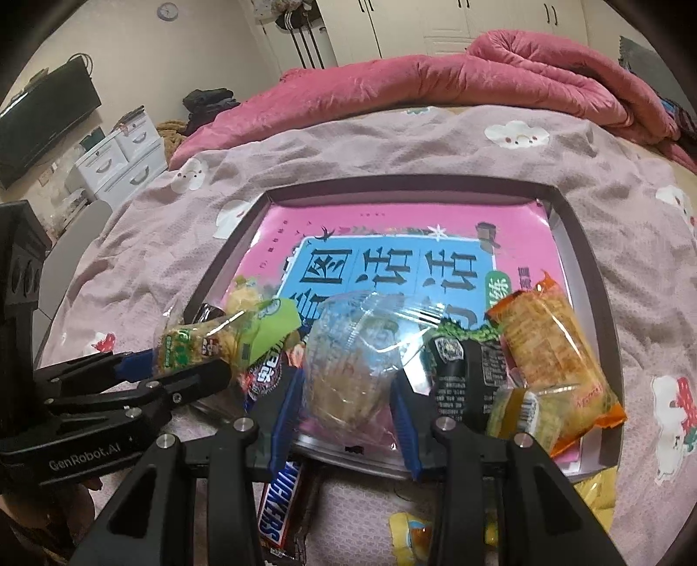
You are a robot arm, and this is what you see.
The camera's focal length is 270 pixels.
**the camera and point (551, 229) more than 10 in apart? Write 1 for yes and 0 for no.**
0

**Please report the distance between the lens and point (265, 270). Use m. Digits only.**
0.236

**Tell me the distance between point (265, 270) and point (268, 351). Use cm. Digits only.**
10.5

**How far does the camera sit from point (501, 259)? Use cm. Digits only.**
17.6

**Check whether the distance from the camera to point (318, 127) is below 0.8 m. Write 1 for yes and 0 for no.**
1

